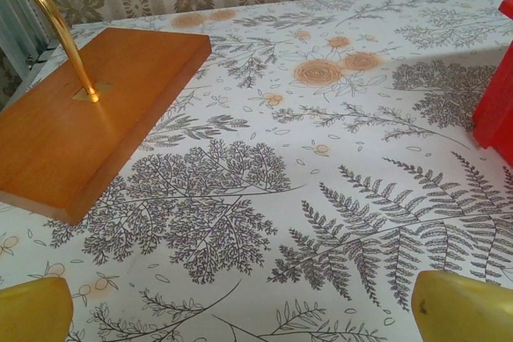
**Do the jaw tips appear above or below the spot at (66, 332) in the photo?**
In the photo, the jaw tips are above the spot at (66, 332).

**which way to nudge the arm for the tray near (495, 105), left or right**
The answer is right.

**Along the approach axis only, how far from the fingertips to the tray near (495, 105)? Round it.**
Something like 0.12 meters.

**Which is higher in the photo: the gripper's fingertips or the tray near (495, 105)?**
The tray near (495, 105) is higher in the photo.

